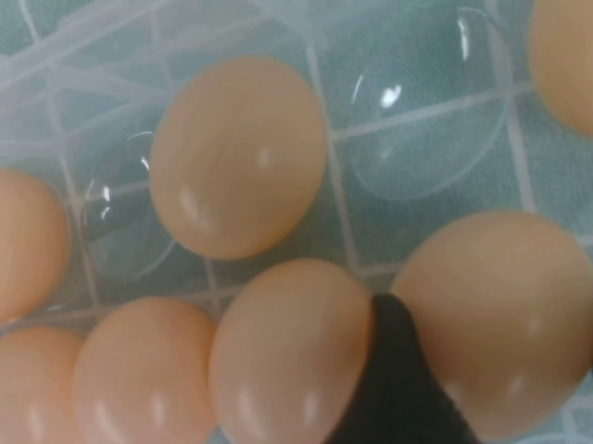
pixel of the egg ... [505, 315]
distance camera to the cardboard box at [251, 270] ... no cardboard box in view
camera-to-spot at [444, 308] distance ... 11.9 centimetres
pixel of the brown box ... can't see any brown box
